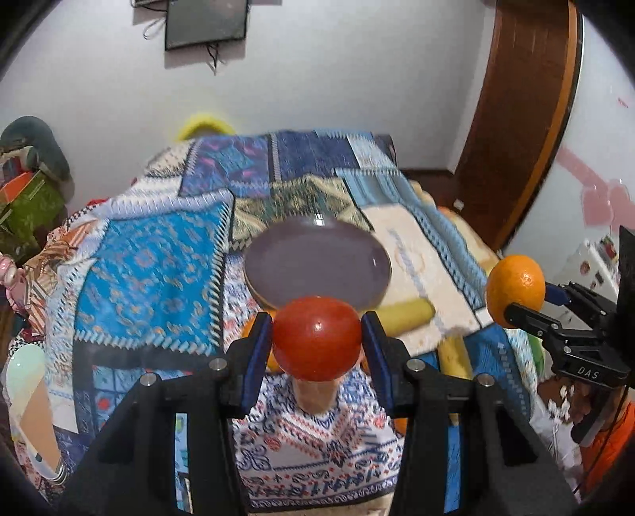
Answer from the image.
Query: How far is the surface at (462, 184) to the surface at (233, 246), in meters? Number only.
Result: 2.19
Query: What's the z-distance of the surface at (233, 246) from the camera, in meters? Number only.
Result: 0.34
Query: In this picture, how far from the camera is the surface at (413, 79), in meters? Number only.
Result: 1.25
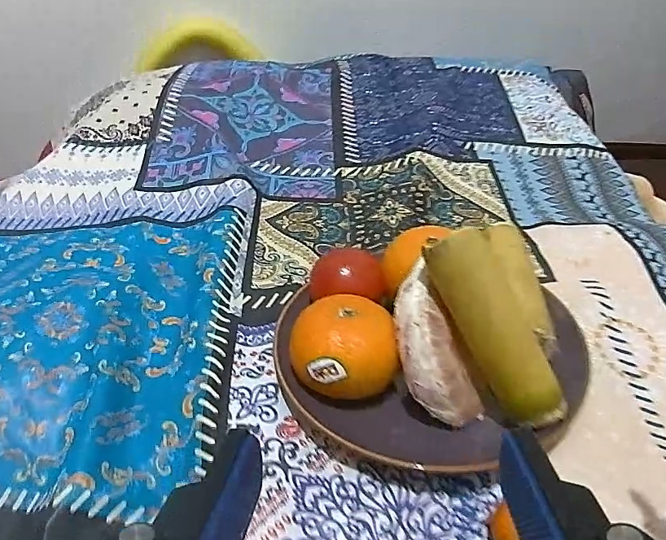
Query: How far is the surface at (330, 408) to the surface at (421, 452), in meters? Number only.
Result: 0.06
Query: What's the z-distance of the surface at (421, 452) from the camera, in meters? Number only.
Result: 0.23
Query: In this picture, how far from the camera is the surface at (659, 413), in meters? Number only.
Result: 0.27
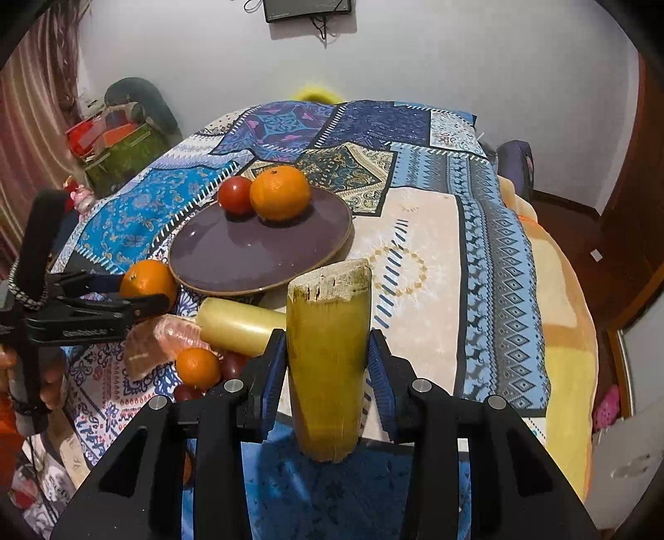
Query: How far is the surface at (467, 372) to the surface at (316, 377), in meters? Number only.
Result: 0.12
Query: What's the z-distance of the surface at (338, 359) from the camera, in meters? Number only.
Result: 0.10
Query: In this picture, how far from the camera is the surface at (316, 377), in meters? Number only.
Result: 0.10
